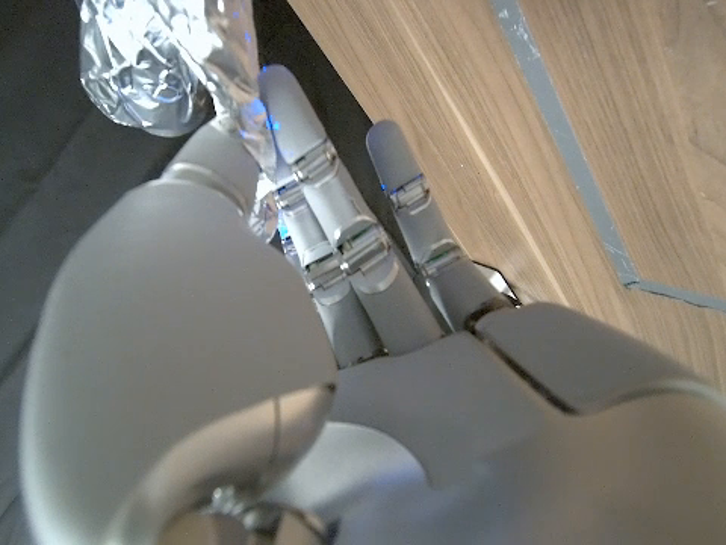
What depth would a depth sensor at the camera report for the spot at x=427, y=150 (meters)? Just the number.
0.453
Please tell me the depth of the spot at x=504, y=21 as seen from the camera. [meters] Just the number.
0.256
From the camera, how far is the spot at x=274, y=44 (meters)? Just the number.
0.443
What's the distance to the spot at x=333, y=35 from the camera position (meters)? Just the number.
0.407
